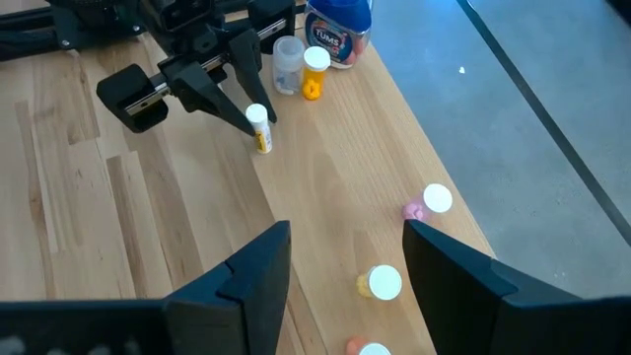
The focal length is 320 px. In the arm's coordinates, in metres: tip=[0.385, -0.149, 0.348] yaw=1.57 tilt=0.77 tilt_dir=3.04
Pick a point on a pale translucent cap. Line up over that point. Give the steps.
Pale translucent cap: at (437, 195)
Going straight down, the gripper lands at: (311, 284)
Offset right in the picture ~ 0.105 m
Offset up in the picture ~ 0.070 m
Picture right, in the arm's axes = (cos(yaw), sin(yaw)) = (cos(1.57), sin(1.57)) = (0.001, 1.000)
Picture up, in the arm's axes = (-sin(yaw), cos(yaw)) = (-1.000, 0.001)
Move = offset right * picture right + offset up * picture up = 0.105 * (0.001, 1.000) + 0.070 * (-1.000, 0.001) = (-0.070, 0.105) m
New position = tip + move = (0.385, -0.149) + (-0.070, 0.105) = (0.315, -0.044) m
Length of the move = sqrt((-0.070)**2 + 0.105**2) = 0.126 m
Lined up before moving (within 0.02 m)? 0.126 >= 0.02, so no
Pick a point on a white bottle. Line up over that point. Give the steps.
White bottle: at (257, 111)
Going straight down, the gripper lands at: (311, 284)
Offset right in the picture ~ -0.054 m
Offset up in the picture ~ 0.140 m
Picture right, in the arm's axes = (cos(yaw), sin(yaw)) = (cos(1.57), sin(1.57)) = (0.001, 1.000)
Picture up, in the arm's axes = (-sin(yaw), cos(yaw)) = (-1.000, 0.001)
Move = offset right * picture right + offset up * picture up = -0.054 * (0.001, 1.000) + 0.140 * (-1.000, 0.001) = (-0.140, -0.054) m
New position = tip + move = (0.385, -0.149) + (-0.140, -0.054) = (0.245, -0.203) m
Length of the move = sqrt((-0.140)**2 + (-0.054)**2) = 0.150 m
Lined up before moving (within 0.02 m)? 0.150 >= 0.02, so no
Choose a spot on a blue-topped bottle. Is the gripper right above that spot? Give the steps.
Blue-topped bottle: at (338, 24)
Going straight down, the gripper lands at: (311, 284)
Offset right in the picture ~ 0.020 m
Offset up in the picture ~ 0.248 m
Picture right, in the arm's axes = (cos(yaw), sin(yaw)) = (cos(1.57), sin(1.57)) = (0.001, 1.000)
Picture up, in the arm's axes = (-sin(yaw), cos(yaw)) = (-1.000, 0.001)
Move = offset right * picture right + offset up * picture up = 0.020 * (0.001, 1.000) + 0.248 * (-1.000, 0.001) = (-0.248, 0.020) m
New position = tip + move = (0.385, -0.149) + (-0.248, 0.020) = (0.137, -0.129) m
Length of the move = sqrt((-0.248)**2 + 0.020**2) = 0.249 m
Lined up (within 0.02 m)? 0.249 >= 0.02, so no
